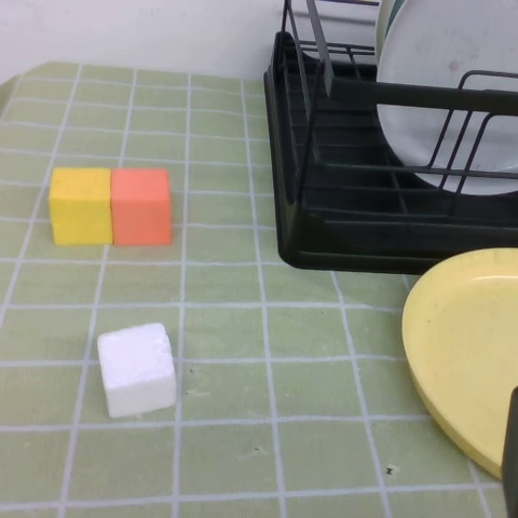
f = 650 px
In the real world, how wide is the white cube at (137, 370) (millimetres)? Roughly is fine. Tell me briefly. -> 36mm or so.
